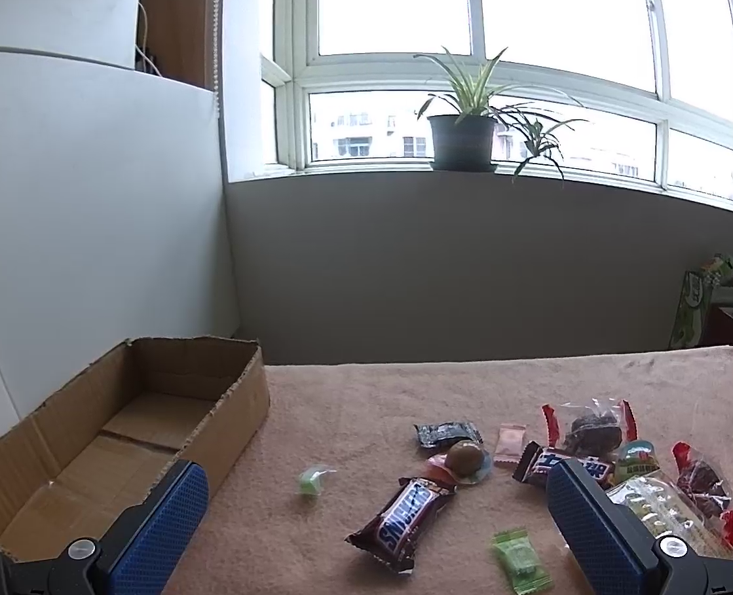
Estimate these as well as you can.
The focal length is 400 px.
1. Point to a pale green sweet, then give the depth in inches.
(311,481), 10 in
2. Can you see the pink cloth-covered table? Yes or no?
Yes
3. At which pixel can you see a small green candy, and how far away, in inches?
(521,561), 7 in
